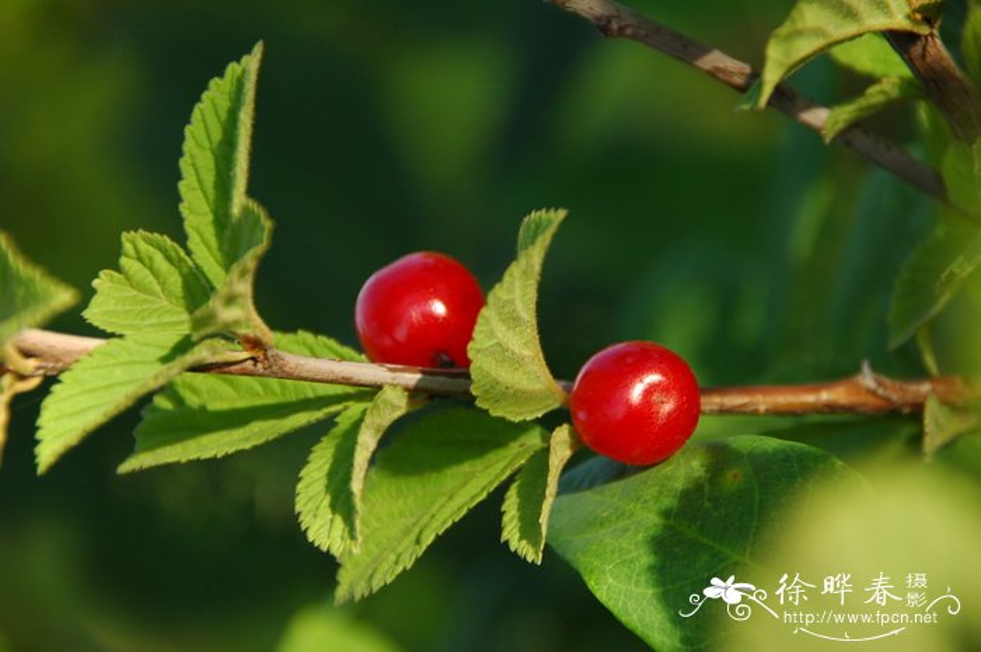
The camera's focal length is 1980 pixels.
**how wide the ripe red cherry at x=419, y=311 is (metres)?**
0.011 m

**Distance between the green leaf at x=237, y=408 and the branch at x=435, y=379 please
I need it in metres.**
0.017 m

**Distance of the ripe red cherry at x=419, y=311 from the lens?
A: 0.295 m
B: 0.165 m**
B

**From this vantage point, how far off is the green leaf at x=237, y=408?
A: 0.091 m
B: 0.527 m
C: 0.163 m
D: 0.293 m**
C

